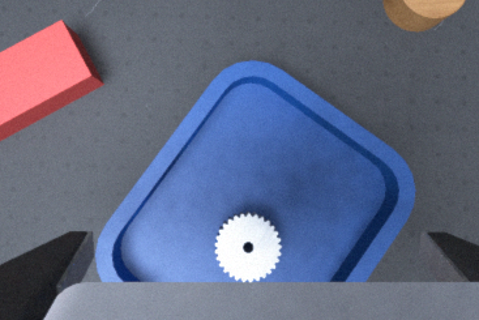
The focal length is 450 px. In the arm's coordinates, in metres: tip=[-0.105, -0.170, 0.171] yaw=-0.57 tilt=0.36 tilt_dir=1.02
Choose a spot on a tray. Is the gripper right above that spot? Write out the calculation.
Tray: pixel (268, 174)
Going straight down, the gripper lands at: (246, 216)
Offset right in the image ≈ 0.011 m
Offset up in the image ≈ 0.020 m
Image right, in the arm's axes = (cos(yaw), sin(yaw)) = (cos(-0.57), sin(-0.57)) = (0.842, -0.540)
Image up, in the arm's axes = (-sin(yaw), cos(yaw)) = (0.540, 0.842)
Move = offset right · image right + offset up · image up = 0.011 · (0.842, -0.540) + 0.020 · (0.540, 0.842) = (0.020, 0.011) m
Goal = tip + move = (-0.105, -0.170) + (0.020, 0.011) = (-0.085, -0.159) m
Distance to move = √(0.020² + 0.011²) = 0.023 m
Lined up (within 0.02 m)? 0.023 ≥ 0.02, so no
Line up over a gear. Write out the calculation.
Gear: pixel (251, 256)
Going straight down, the gripper lands at: (246, 216)
Offset right in the image ≈ 0.002 m
Offset up in the image ≈ -0.018 m
Image right, in the arm's axes = (cos(yaw), sin(yaw)) = (cos(-0.57), sin(-0.57)) = (0.842, -0.540)
Image up, in the arm's axes = (-sin(yaw), cos(yaw)) = (0.540, 0.842)
Move = offset right · image right + offset up · image up = 0.002 · (0.842, -0.540) + (-0.018) · (0.540, 0.842) = (-0.008, -0.016) m
Goal = tip + move = (-0.105, -0.170) + (-0.008, -0.016) = (-0.113, -0.186) m
Distance to move = √((-0.008)² + (-0.016)²) = 0.018 m
Lined up to begin with (within 0.02 m)? 0.018 < 0.02, so yes
